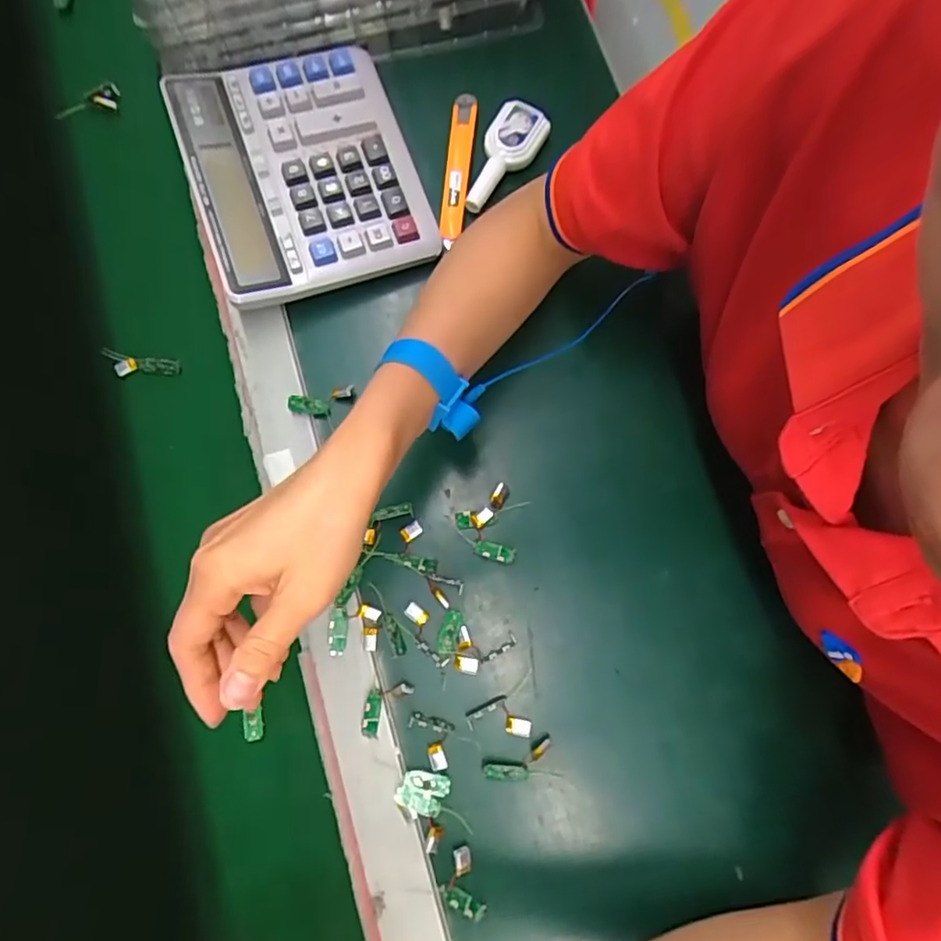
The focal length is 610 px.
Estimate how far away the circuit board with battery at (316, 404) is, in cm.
43.6
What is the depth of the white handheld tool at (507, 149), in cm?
46.2
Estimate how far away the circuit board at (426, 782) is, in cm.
38.5
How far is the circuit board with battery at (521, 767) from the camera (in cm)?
38.7
